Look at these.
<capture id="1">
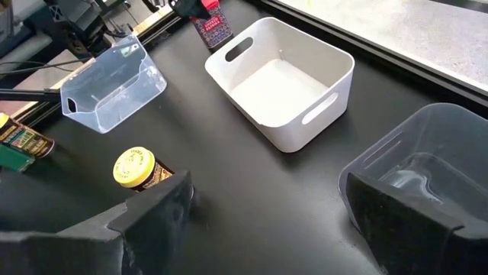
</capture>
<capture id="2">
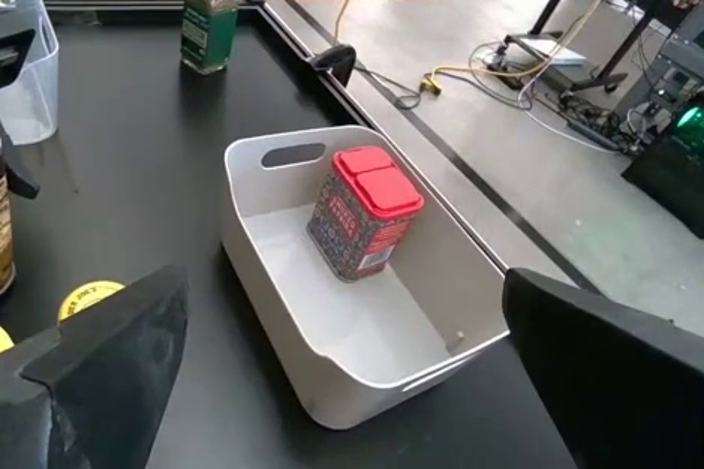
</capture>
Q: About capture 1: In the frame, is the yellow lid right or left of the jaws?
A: left
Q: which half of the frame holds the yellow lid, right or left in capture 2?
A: left
